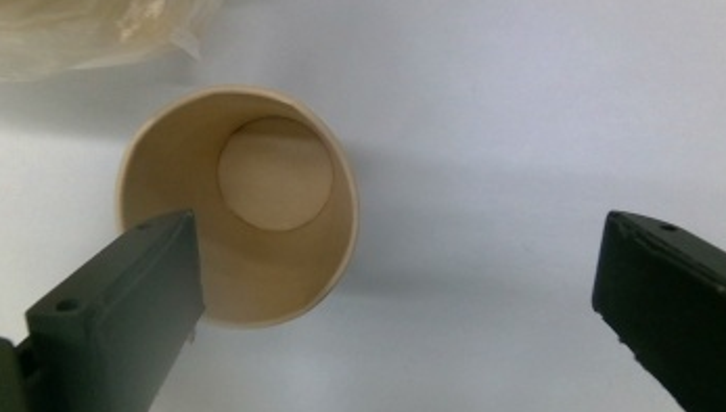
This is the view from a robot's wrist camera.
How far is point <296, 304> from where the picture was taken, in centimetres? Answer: The depth is 13.9 cm.
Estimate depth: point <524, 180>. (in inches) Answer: The depth is 8.6 in.
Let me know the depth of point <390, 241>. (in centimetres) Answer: About 22.0 cm from the camera.
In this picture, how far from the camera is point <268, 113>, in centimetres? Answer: Roughly 19.2 cm.
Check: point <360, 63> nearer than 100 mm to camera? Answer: No
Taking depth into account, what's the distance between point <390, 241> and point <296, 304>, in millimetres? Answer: It comes to 89 mm.
